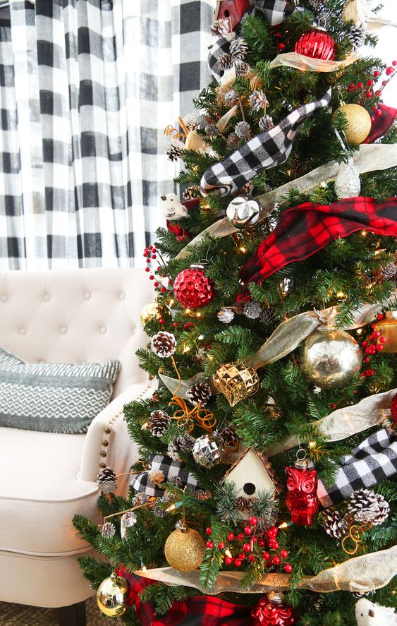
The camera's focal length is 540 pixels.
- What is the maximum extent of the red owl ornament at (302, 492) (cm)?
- ~11.9 centimeters
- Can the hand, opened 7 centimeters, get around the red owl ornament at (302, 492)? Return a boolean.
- true
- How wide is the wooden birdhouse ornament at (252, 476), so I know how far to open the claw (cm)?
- ~9.9 centimeters
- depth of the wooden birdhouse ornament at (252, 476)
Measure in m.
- ~1.036 meters
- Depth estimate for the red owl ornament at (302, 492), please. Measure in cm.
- ~96.3 centimeters
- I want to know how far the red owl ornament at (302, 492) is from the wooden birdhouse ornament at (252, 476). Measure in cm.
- ~11.0 centimeters
